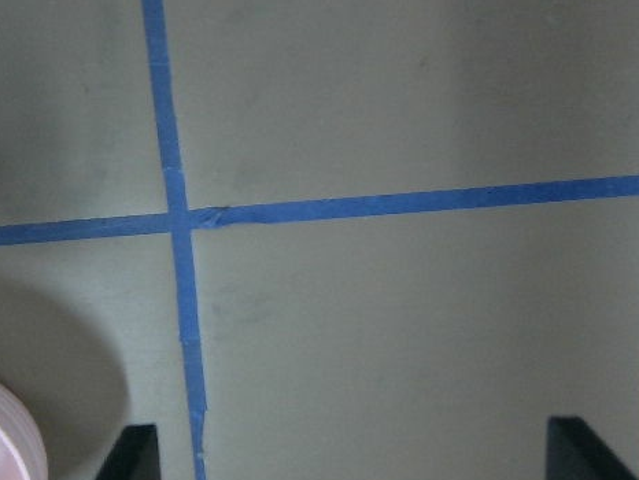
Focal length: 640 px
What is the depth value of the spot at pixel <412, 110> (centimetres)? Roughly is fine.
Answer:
35
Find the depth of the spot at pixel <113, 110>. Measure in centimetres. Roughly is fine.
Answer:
35
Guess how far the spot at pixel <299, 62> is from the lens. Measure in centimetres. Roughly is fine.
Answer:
34
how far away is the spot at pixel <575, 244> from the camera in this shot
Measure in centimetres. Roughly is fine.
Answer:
37
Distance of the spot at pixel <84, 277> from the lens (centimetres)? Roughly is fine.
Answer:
37
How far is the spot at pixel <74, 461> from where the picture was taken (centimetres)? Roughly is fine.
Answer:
39
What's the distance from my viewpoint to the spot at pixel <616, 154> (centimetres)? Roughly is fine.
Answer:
36
